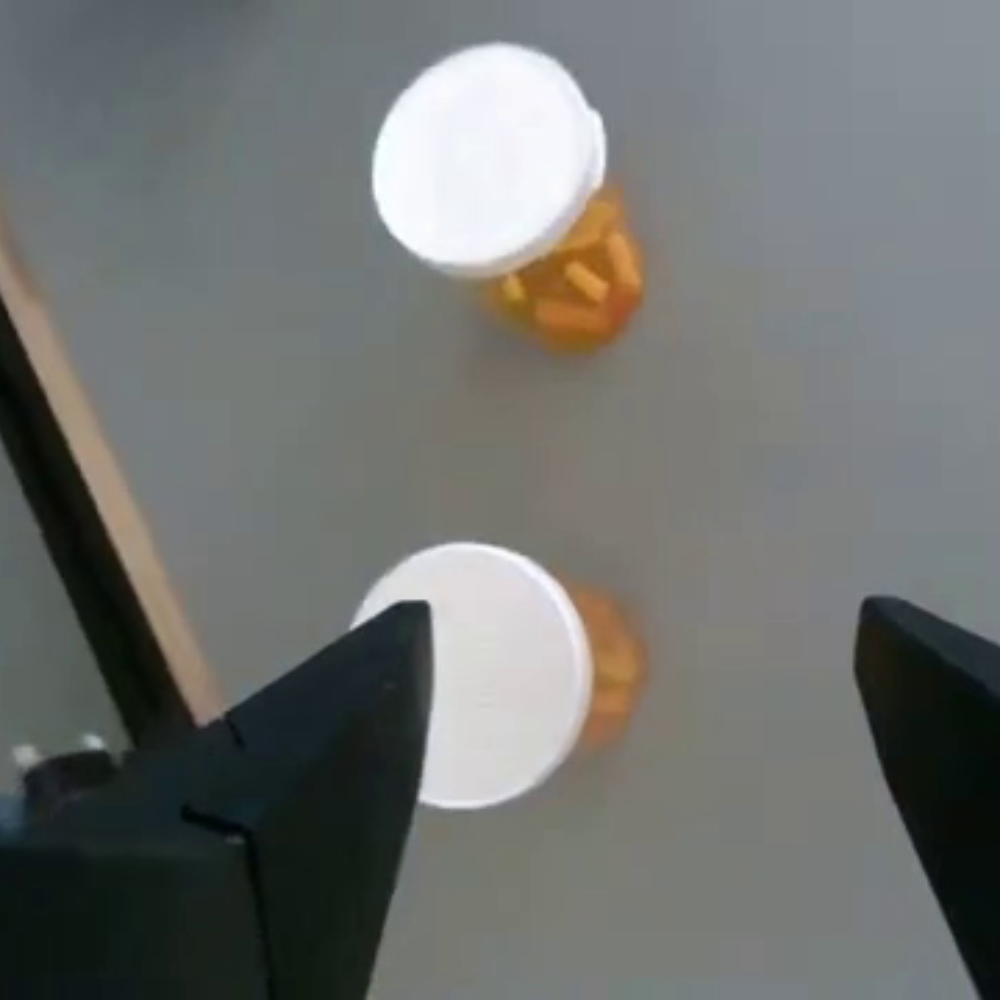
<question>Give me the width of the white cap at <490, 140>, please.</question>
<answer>The width of the white cap at <490, 140> is 43 millimetres.</answer>
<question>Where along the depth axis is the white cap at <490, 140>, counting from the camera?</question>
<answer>The z-distance from the camera to the white cap at <490, 140> is 167 millimetres.</answer>
